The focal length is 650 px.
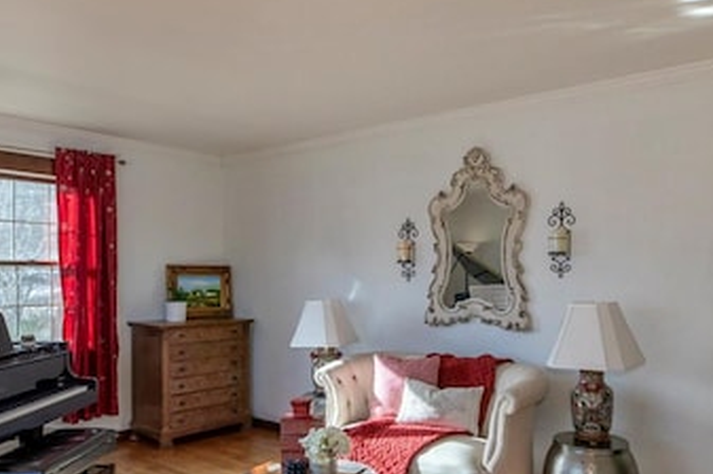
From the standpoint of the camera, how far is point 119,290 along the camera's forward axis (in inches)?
214

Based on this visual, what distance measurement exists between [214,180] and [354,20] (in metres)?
3.58

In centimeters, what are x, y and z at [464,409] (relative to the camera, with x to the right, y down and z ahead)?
(63, 101, 367)

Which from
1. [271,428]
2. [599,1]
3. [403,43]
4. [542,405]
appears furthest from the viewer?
[271,428]

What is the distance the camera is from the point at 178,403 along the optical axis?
5199 millimetres

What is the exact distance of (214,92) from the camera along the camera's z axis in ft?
13.3

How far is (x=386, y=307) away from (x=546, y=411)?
1.45 metres

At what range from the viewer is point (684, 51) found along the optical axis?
10.7 ft

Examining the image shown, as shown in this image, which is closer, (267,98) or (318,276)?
(267,98)

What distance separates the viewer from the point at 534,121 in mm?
4085

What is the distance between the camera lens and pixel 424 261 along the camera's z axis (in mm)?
4613

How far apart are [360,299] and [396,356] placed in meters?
0.86

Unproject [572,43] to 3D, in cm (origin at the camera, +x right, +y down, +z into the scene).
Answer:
(105, -93, 316)

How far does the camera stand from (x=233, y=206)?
6.17m

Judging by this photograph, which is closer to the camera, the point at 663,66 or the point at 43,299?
the point at 663,66

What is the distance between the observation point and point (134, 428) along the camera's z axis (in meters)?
5.37

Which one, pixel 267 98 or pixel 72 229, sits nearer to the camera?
pixel 267 98

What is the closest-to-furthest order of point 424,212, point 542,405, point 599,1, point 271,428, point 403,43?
point 599,1 → point 403,43 → point 542,405 → point 424,212 → point 271,428

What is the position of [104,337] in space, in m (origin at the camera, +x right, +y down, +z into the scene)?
(-1.97, 0.80, 5.16)

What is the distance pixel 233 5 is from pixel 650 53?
81.0 inches

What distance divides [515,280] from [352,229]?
1.49 meters

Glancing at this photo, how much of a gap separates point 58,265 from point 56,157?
2.67ft

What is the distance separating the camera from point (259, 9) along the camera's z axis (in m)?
2.81
